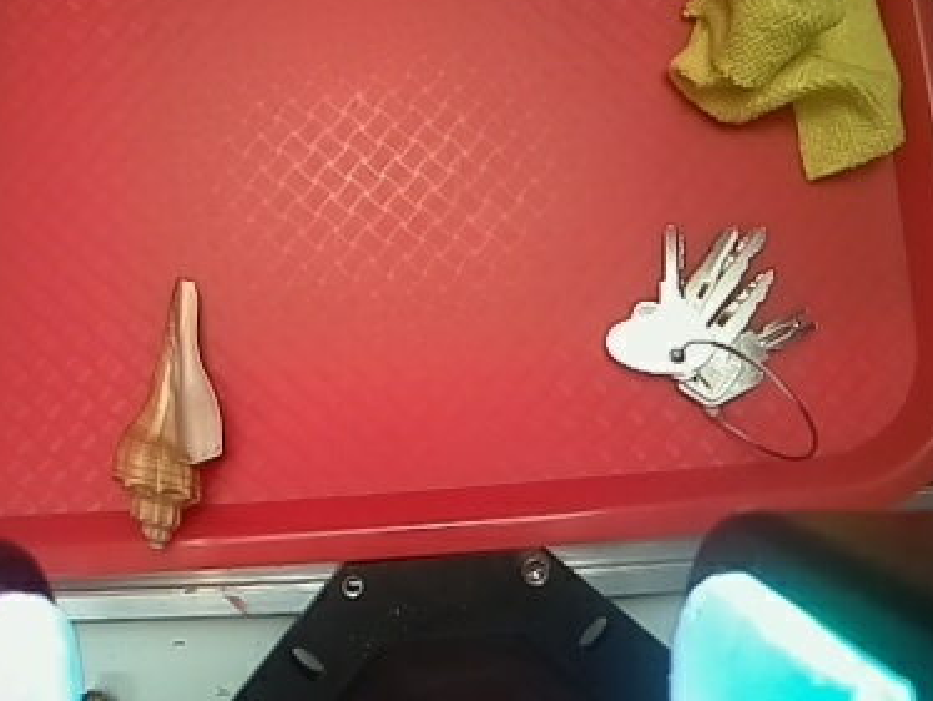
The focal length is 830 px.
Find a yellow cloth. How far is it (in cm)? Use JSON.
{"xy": [789, 31], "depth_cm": 27.6}
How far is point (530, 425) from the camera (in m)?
0.303
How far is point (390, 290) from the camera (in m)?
0.306
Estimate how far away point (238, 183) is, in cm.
30.6
